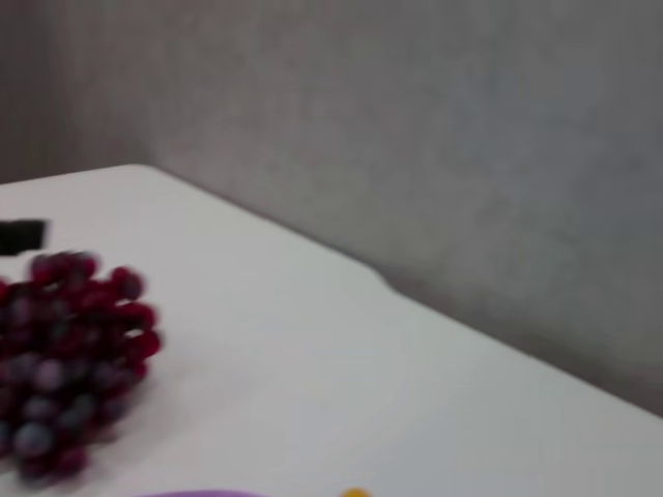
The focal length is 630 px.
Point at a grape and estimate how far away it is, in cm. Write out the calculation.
Pixel: (65, 357)
Endpoints: (81, 252), (81, 470)
Size in the image = 470 - 252 = 218 px
True size ≈ 13.0 cm
Depth = focal length × true size / size in the image = 630 × 13.0 / 218 = 37.6 cm
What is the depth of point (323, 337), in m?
0.521
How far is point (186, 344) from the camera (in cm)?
48.5
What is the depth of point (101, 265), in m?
0.584
